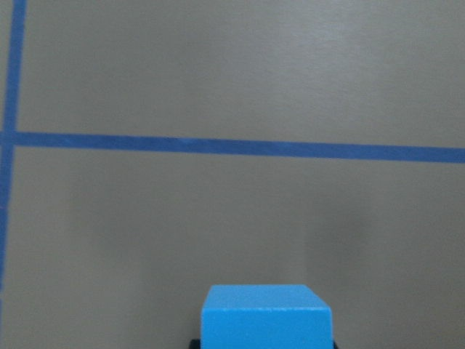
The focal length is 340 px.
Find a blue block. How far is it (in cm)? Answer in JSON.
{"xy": [244, 316], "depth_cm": 13.1}
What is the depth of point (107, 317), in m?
0.218
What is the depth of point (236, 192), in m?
0.225
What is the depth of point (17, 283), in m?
0.223
